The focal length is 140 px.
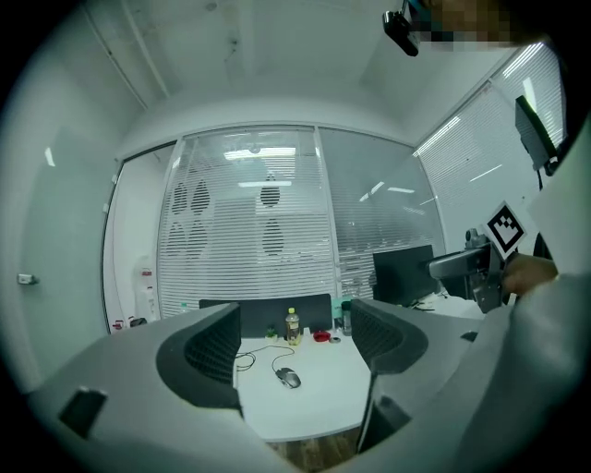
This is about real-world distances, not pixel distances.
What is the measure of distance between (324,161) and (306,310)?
3.441 ft

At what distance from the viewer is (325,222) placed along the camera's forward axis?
3.014 ft

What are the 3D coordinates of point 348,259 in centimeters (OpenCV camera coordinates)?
(34.5, 15.4, 88.0)

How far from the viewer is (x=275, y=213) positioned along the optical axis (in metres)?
0.90

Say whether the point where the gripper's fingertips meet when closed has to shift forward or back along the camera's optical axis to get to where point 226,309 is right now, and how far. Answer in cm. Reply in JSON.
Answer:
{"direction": "back", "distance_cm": 4.0}

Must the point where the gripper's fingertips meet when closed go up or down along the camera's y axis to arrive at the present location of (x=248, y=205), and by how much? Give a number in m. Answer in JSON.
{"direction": "up", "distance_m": 0.257}

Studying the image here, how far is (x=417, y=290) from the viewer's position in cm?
73.1

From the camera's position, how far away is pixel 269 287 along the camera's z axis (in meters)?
0.81

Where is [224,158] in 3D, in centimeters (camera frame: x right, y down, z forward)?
(-55.6, -60.4, 93.3)

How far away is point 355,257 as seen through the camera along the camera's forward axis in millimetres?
889

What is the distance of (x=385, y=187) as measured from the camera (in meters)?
1.03

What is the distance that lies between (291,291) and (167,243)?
0.93 m

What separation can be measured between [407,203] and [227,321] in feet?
4.78

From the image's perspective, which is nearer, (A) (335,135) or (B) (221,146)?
(B) (221,146)

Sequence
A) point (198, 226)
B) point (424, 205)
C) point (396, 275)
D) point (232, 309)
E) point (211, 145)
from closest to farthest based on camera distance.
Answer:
point (232, 309)
point (396, 275)
point (198, 226)
point (211, 145)
point (424, 205)

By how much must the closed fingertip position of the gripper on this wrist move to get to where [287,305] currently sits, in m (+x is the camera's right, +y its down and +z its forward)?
(-0.057, 0.338, 0.625)

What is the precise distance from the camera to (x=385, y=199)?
1.01 metres

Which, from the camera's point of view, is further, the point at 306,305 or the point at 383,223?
the point at 383,223

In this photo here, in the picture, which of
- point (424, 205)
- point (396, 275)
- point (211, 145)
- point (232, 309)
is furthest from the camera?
point (424, 205)

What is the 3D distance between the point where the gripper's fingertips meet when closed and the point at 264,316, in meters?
0.74

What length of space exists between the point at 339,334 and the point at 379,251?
62.2cm

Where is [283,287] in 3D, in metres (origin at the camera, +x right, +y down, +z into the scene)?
(-0.076, 0.317, 0.818)

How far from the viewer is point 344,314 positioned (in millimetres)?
684

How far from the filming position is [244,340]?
664 millimetres

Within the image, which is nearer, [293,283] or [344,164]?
[293,283]

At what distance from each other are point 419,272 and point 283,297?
0.93 metres

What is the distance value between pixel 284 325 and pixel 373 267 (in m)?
0.70
